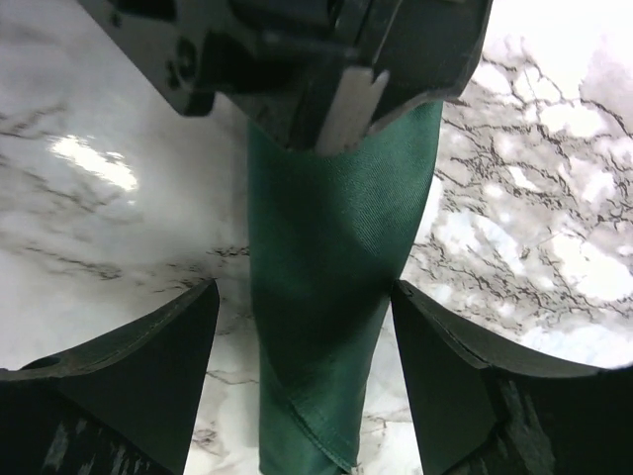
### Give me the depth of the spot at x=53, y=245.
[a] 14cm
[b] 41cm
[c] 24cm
[a]

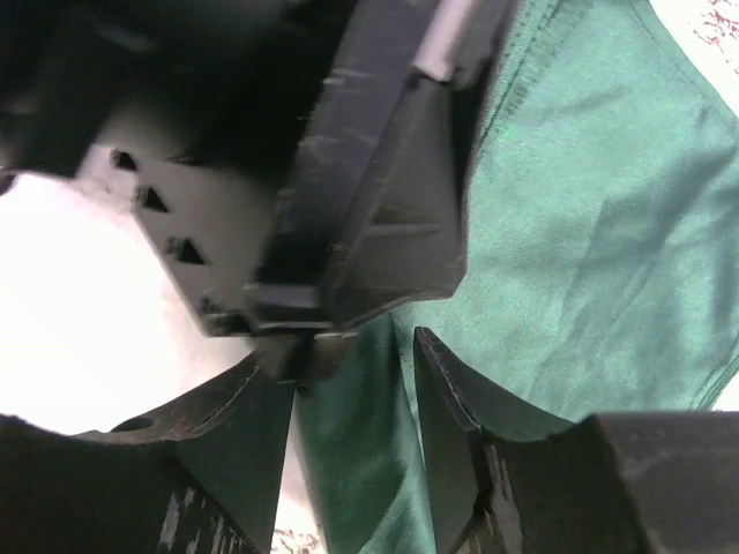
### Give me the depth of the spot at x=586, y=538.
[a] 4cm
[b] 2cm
[a]

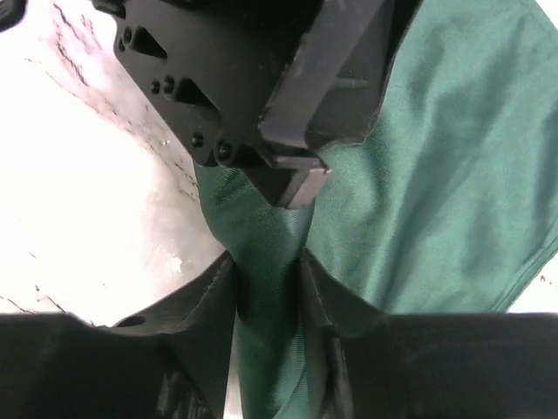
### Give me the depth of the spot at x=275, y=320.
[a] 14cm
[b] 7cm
[a]

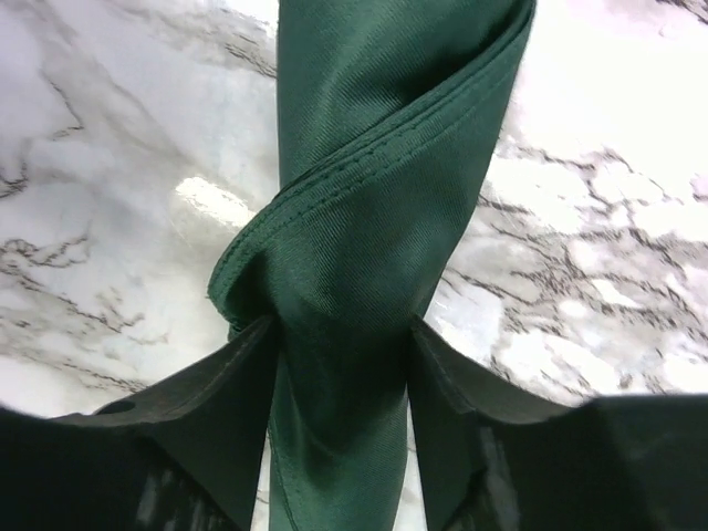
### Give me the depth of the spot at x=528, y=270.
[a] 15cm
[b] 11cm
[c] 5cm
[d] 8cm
[a]

